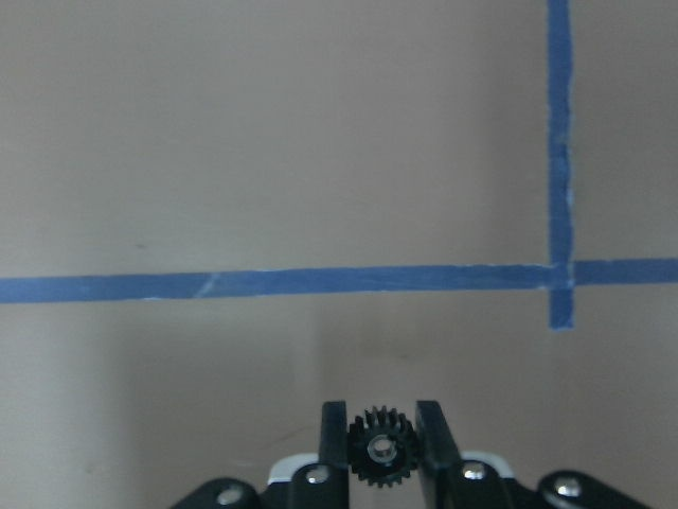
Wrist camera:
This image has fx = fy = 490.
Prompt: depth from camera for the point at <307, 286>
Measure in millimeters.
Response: 194 millimetres

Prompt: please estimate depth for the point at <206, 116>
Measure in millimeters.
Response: 188 millimetres

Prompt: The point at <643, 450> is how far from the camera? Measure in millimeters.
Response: 201 millimetres

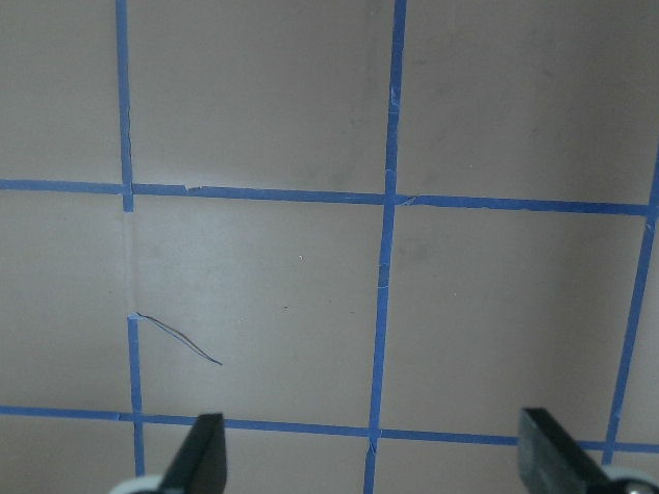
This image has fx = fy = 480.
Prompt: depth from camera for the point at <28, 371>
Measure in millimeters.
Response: 503 millimetres

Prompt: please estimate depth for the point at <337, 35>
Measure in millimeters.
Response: 419 millimetres

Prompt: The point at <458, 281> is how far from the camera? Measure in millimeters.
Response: 458 millimetres

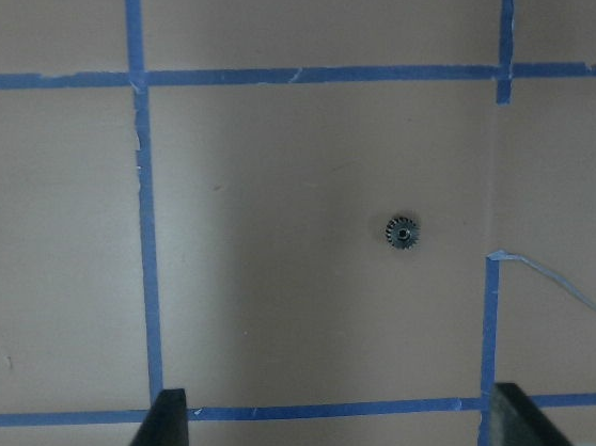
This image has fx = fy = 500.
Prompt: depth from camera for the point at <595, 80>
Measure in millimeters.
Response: 332 millimetres

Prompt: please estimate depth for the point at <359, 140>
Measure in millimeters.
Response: 334 millimetres

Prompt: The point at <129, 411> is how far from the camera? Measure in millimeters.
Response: 364 millimetres

